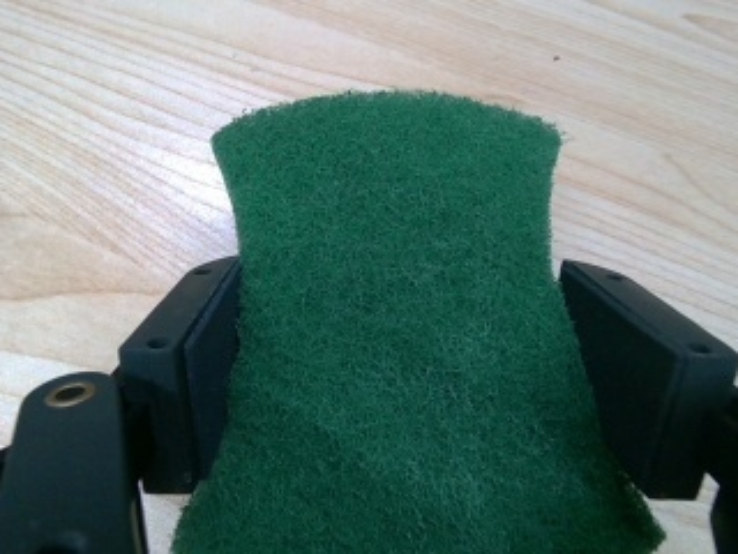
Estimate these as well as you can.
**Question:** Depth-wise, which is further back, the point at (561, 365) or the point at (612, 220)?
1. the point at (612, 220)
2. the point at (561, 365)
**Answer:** 1

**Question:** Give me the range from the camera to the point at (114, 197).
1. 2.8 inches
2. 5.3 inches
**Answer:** 2

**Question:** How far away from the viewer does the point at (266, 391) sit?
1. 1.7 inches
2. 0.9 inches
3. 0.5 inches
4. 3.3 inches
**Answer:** 4

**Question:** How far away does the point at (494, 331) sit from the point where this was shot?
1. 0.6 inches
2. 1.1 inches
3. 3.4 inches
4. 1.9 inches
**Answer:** 3

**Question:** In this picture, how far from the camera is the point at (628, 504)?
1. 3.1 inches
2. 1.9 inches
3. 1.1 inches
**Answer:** 1

